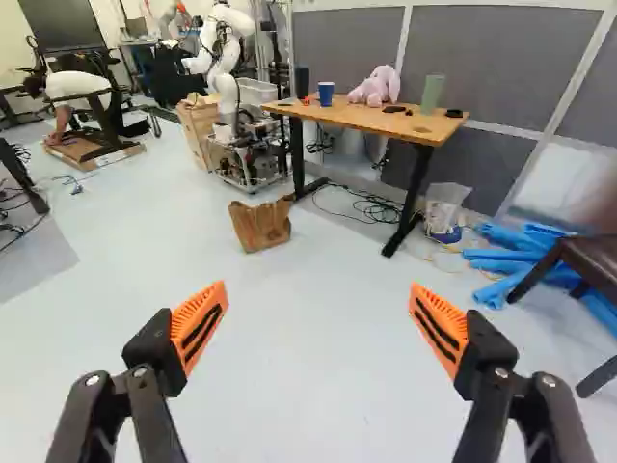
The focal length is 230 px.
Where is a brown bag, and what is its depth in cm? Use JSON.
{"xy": [261, 226], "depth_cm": 133.5}
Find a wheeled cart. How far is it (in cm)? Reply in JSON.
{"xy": [249, 154], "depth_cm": 169.3}
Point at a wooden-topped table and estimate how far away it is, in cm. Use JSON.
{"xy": [371, 120], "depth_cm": 112.5}
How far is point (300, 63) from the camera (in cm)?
173.4
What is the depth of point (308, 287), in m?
1.204
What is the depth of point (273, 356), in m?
0.938
